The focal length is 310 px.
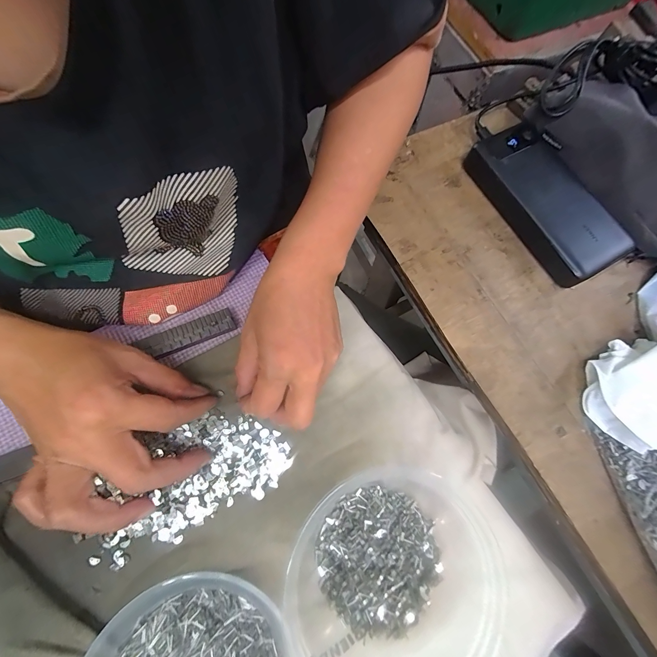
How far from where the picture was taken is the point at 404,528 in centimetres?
23.0

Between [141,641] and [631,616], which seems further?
[631,616]

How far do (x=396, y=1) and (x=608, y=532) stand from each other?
0.38 m

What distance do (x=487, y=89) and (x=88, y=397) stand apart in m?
0.59

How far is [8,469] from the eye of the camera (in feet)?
0.72

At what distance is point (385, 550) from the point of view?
224mm

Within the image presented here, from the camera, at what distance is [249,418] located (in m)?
0.24

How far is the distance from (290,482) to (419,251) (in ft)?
0.72

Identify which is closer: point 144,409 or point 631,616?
point 144,409

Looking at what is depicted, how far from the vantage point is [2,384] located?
0.595 feet

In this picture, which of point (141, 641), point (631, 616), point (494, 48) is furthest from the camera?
point (494, 48)

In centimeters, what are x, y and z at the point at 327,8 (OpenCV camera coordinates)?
(-0.1, -17.6, 17.1)

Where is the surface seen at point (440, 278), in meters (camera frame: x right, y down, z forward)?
(0.097, -0.043, 0.271)

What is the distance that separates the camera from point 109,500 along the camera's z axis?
6.93 inches

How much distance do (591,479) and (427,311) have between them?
0.568 feet

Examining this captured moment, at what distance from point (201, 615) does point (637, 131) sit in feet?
1.61

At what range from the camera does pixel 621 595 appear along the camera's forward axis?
0.21m

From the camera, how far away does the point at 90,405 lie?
6.71 inches

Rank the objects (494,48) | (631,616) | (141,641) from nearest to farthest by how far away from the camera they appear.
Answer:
1. (141,641)
2. (631,616)
3. (494,48)

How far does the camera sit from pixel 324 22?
17.6 cm

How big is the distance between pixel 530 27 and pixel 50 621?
727 millimetres

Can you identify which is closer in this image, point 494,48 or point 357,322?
point 357,322

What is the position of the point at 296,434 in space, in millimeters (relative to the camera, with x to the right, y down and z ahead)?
(-25, 85, 248)
